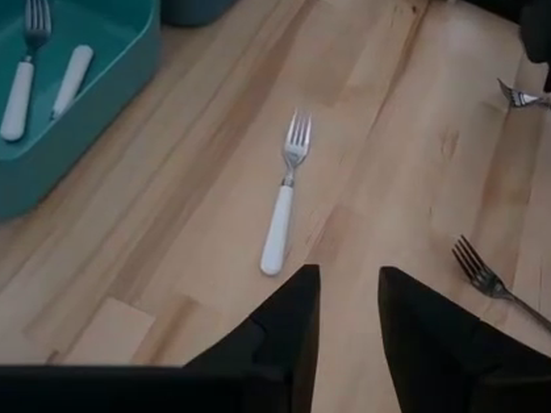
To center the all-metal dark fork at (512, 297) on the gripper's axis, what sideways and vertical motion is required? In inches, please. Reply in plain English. Go 6.8 inches to the right and 6.0 inches down.
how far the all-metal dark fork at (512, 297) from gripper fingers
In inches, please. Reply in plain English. It's 13.4 inches.
